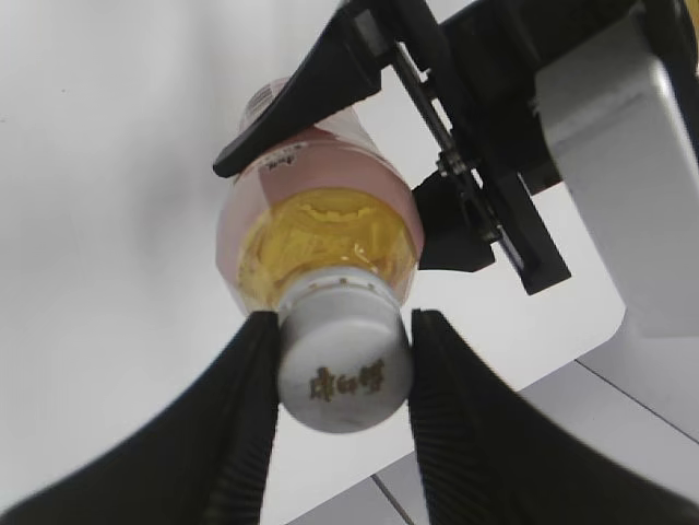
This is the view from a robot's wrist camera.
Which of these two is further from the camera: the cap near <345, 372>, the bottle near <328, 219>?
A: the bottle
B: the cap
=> A
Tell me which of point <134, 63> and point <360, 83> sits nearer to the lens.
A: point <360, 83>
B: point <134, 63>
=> A
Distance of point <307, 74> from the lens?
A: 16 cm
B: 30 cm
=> A
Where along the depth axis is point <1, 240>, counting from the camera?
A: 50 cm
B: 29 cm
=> B
